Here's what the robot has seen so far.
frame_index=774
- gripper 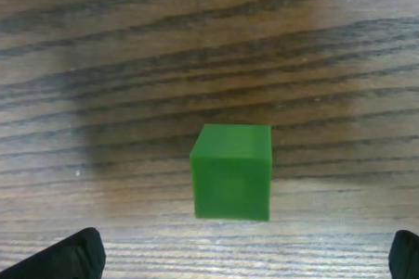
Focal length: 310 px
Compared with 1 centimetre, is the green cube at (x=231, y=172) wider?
yes
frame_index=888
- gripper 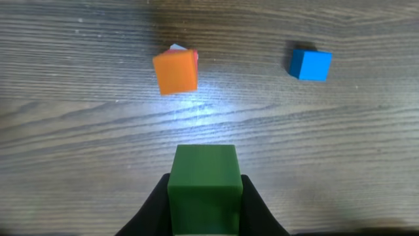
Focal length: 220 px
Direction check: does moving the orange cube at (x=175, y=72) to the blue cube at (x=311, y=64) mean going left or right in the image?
right
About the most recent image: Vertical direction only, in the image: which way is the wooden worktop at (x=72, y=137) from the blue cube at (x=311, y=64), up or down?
down
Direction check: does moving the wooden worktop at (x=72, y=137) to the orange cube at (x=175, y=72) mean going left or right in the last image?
right
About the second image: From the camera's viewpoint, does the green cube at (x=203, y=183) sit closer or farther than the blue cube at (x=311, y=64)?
closer
